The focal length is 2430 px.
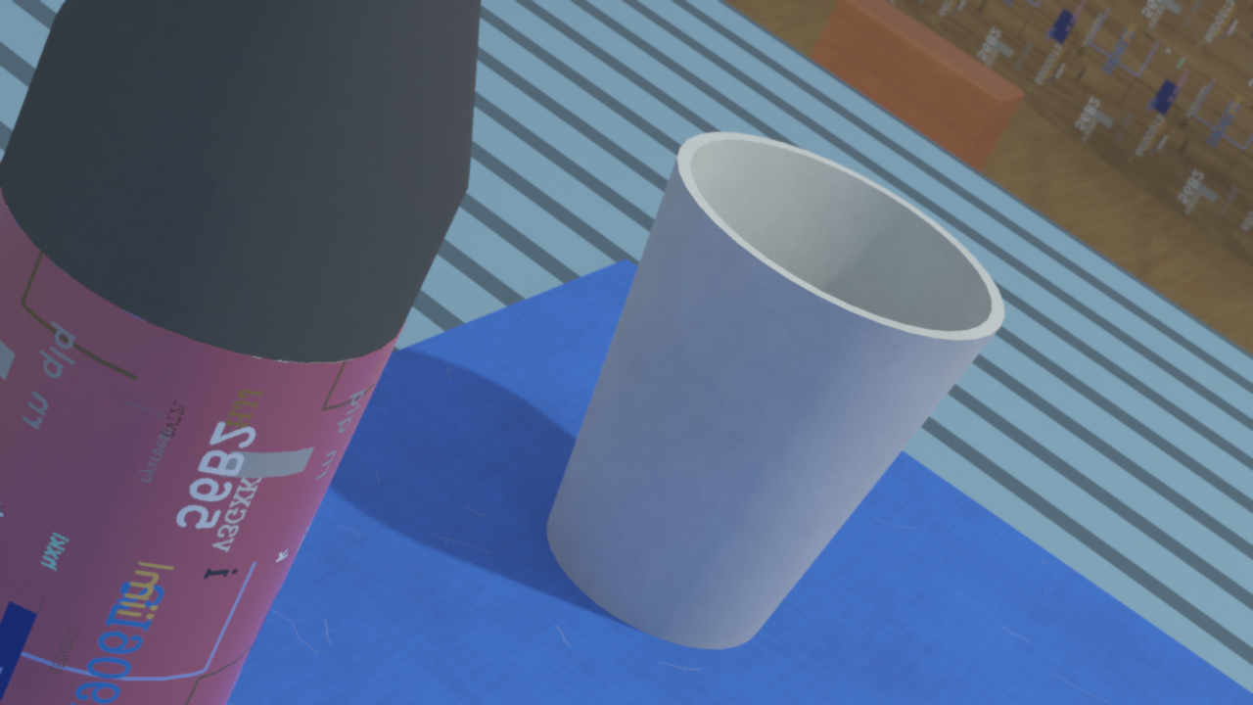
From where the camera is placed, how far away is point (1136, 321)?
839 millimetres

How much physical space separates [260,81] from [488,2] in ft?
1.728

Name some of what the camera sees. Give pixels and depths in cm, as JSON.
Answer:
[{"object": "cup", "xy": [758, 385], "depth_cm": 49.2}]

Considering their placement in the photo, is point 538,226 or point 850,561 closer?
point 850,561

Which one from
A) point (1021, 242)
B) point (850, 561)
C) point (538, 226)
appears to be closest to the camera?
point (850, 561)

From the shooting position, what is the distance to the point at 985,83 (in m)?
2.525

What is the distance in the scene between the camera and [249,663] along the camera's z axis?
45.9 centimetres

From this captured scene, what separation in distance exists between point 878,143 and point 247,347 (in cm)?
58.3

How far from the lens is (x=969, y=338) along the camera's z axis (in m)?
0.495

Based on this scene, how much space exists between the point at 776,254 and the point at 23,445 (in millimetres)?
256

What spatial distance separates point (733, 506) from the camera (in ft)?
1.667

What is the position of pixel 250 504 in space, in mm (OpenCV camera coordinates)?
(-52, 21, 335)

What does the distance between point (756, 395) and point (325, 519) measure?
95 millimetres

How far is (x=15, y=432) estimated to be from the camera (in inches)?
12.83

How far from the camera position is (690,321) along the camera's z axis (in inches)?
19.52

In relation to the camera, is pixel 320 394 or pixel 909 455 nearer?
pixel 320 394

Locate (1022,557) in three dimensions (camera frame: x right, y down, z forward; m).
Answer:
(0.105, 0.054, 0.642)

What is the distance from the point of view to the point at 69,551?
1.084 feet
